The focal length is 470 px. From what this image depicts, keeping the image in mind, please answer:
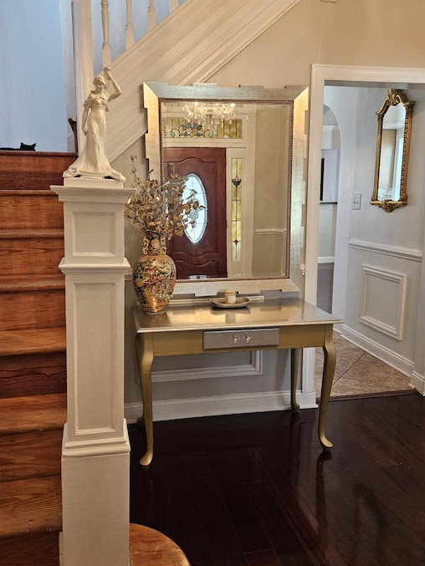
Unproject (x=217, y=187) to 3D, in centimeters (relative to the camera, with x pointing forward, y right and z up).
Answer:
(266, 3, 54)

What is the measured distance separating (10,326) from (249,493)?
128 cm

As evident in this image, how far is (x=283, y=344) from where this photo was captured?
2356mm

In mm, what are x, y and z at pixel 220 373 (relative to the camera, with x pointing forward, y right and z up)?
(2835, 47, -546)

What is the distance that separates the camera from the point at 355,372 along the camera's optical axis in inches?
143

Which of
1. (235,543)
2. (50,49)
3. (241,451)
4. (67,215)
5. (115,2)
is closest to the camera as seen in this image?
(67,215)

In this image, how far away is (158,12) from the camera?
3031 millimetres

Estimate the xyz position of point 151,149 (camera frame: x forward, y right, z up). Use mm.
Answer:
(2522, -328, 722)

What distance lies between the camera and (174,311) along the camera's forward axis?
250 centimetres

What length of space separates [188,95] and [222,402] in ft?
5.86

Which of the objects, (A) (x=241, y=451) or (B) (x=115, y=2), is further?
(B) (x=115, y=2)

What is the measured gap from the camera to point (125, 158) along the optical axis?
2543mm

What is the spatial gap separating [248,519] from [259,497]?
0.16 metres

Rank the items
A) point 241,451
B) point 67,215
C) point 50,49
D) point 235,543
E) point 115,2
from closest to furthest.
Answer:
point 67,215 → point 235,543 → point 241,451 → point 115,2 → point 50,49

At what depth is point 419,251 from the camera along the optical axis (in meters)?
3.33

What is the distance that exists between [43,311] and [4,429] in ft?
1.66

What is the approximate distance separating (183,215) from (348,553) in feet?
5.75

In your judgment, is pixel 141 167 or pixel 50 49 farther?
pixel 50 49

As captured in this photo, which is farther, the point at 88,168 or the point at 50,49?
the point at 50,49

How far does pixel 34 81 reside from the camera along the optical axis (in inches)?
163

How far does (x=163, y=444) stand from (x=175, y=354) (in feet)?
1.99

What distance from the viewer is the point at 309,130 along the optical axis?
2.72 meters

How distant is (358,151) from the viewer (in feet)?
13.6
